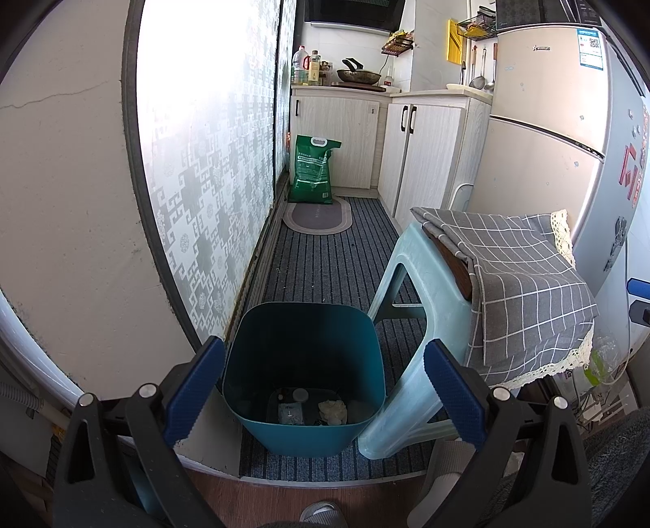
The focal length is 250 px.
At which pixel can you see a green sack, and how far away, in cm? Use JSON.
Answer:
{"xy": [312, 169], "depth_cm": 136.2}

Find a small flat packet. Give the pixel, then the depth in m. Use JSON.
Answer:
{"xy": [291, 413], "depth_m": 0.489}

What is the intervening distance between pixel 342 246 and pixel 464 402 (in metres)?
1.035

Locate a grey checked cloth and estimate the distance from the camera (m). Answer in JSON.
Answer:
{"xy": [516, 276], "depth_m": 0.225}

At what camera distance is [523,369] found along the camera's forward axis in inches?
7.97

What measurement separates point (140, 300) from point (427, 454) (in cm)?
61.7

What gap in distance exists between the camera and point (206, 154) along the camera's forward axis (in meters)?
0.356

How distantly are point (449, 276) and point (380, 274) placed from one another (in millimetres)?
685

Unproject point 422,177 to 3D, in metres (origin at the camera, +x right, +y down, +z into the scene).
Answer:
(0.386, -0.357, 0.873)

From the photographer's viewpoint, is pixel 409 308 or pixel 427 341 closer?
pixel 427 341

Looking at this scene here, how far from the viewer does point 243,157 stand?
568 mm

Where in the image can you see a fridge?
[544,134]

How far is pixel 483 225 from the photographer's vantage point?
0.341 metres

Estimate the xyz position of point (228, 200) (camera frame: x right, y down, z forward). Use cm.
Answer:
(-20.2, -14.7, 49.4)

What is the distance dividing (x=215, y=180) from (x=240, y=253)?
243mm

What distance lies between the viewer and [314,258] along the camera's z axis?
1.010 m

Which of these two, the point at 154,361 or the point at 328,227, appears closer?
the point at 154,361

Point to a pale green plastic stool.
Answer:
(410, 284)

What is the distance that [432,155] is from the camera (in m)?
0.765

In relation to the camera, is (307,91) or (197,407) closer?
(197,407)

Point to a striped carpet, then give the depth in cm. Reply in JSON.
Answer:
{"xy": [325, 260], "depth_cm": 100.2}

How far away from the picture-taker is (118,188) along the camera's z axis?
5.00 inches

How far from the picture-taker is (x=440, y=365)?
89mm
